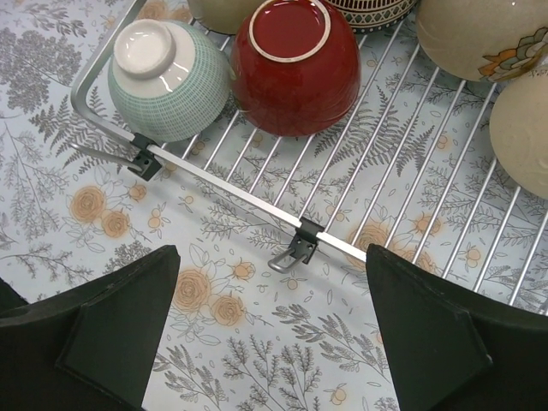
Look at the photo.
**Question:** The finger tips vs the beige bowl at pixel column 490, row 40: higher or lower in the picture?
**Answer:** Lower

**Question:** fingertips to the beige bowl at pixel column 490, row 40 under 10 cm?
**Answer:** No

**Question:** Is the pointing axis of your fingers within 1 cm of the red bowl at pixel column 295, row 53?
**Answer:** No

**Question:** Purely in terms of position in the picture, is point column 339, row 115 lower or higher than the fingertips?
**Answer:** Higher

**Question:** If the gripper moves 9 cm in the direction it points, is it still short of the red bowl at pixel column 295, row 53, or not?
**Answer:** Yes

